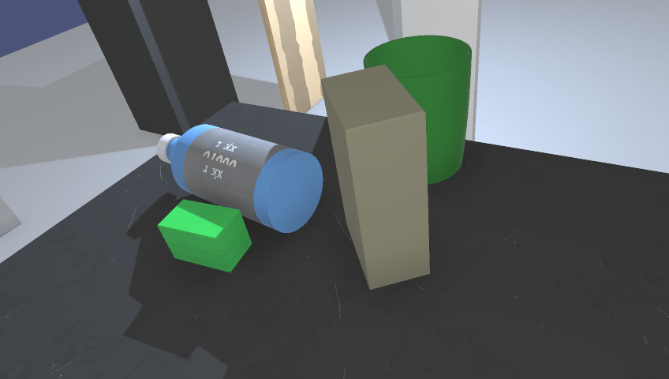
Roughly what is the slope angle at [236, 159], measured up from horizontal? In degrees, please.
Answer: 26
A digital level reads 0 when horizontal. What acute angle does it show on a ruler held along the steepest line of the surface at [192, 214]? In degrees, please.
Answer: 0
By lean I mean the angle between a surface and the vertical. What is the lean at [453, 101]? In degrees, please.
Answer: 1
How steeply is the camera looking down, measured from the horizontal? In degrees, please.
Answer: 37
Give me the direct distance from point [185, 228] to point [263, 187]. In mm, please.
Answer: 68
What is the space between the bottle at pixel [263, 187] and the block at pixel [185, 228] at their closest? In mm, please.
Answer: 6
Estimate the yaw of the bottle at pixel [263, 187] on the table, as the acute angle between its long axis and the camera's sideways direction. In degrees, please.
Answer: 36
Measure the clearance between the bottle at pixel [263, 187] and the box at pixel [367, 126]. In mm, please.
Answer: 33
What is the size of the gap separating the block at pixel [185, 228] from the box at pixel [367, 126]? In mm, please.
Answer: 81
